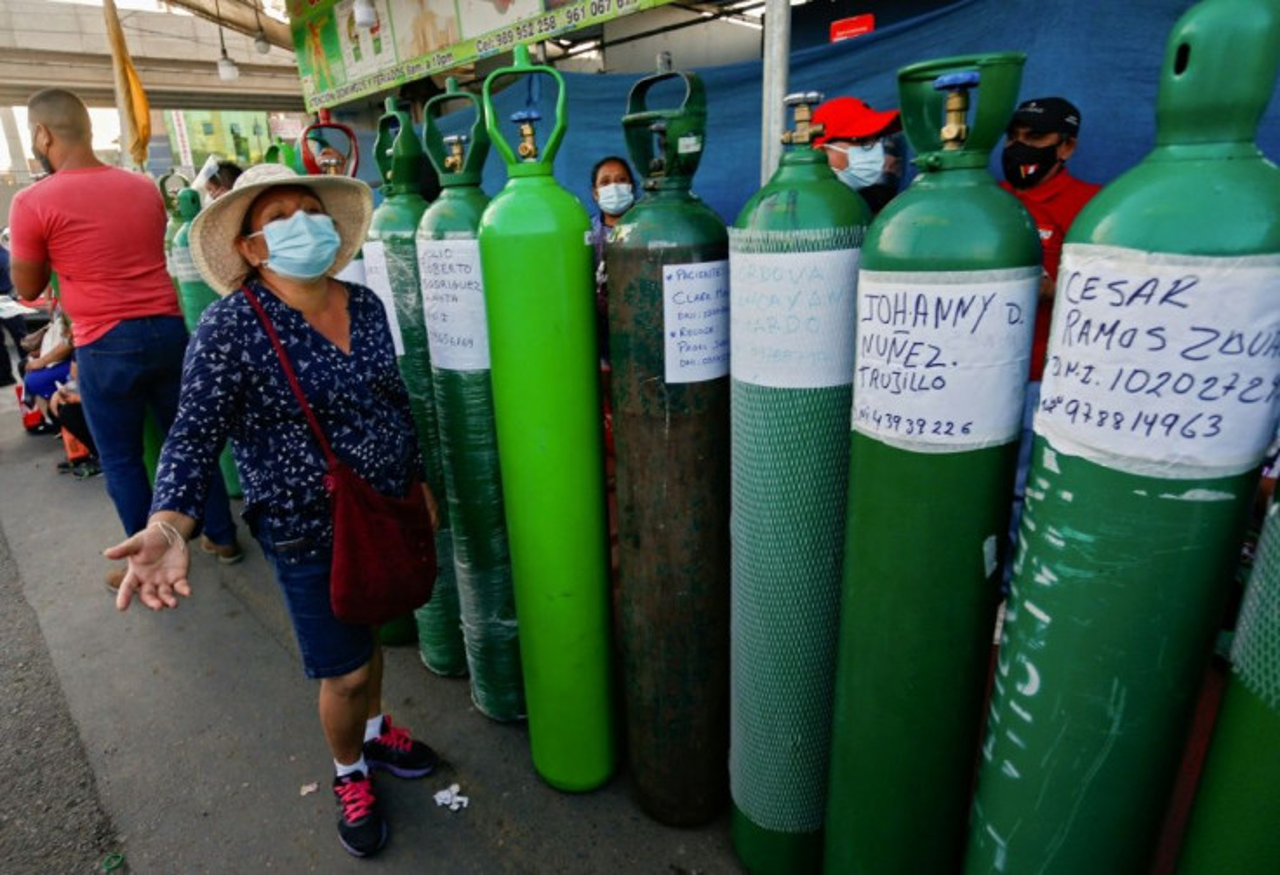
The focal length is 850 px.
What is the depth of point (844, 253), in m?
1.31
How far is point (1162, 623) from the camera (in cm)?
105.1
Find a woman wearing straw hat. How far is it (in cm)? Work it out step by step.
Pixel: (284, 446)
Endpoints: (263, 169), (352, 853)
Apparent size = √((352 - 263)² + (853 - 169)²) = 690 px
Physical size ≈ 132.9 cm
Depth = focal length × physical size / apparent size = 850 × 132.9 / 690 = 163.7 cm
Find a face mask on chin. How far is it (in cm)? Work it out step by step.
Pixel: (301, 246)
Endpoints: (266, 254), (340, 237)
Apparent size = √((340 - 266)² + (254 - 237)²) = 76 px
Physical size ≈ 14.1 cm
Depth = focal length × physical size / apparent size = 850 × 14.1 / 76 = 157.7 cm
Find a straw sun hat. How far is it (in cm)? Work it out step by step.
Pixel: (244, 195)
Endpoints: (190, 244), (371, 193)
Apparent size = √((371 - 190)² + (244 - 193)²) = 188 px
Physical size ≈ 36.9 cm
Depth = focal length × physical size / apparent size = 850 × 36.9 / 188 = 166.8 cm
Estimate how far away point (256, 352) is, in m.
1.53
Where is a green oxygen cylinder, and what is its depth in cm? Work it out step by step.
Pixel: (673, 461)
Endpoints: (663, 70), (679, 821)
Apparent size = √((679 - 663)² + (821 - 70)²) = 751 px
Physical size ≈ 140.1 cm
Depth = focal length × physical size / apparent size = 850 × 140.1 / 751 = 158.6 cm
